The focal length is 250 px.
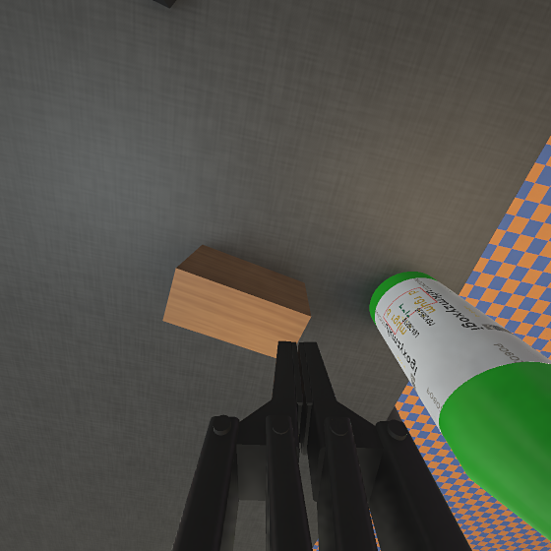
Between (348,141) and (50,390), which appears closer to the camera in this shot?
(348,141)

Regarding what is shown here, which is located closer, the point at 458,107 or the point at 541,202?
the point at 458,107

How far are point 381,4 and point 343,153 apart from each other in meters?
0.085

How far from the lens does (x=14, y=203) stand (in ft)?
0.680

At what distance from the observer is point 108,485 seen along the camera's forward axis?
0.364 m

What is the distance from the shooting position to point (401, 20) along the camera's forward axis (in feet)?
0.511

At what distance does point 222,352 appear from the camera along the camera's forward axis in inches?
10.33

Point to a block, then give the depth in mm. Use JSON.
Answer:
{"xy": [237, 301], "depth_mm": 172}

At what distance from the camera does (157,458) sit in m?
0.335

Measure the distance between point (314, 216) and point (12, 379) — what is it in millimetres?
388

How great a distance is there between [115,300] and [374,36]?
29.6cm

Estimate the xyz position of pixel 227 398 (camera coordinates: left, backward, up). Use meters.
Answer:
(0.056, -0.289, -0.145)

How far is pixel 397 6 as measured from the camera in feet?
0.503

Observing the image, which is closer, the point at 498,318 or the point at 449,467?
the point at 498,318

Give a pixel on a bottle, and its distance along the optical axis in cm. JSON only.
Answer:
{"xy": [474, 389], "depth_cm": 11.6}

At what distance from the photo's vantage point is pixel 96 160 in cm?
19.3

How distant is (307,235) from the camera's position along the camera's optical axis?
211mm

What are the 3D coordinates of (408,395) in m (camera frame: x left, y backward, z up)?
(-0.636, -1.172, -0.570)

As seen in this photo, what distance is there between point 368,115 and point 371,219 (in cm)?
7.5
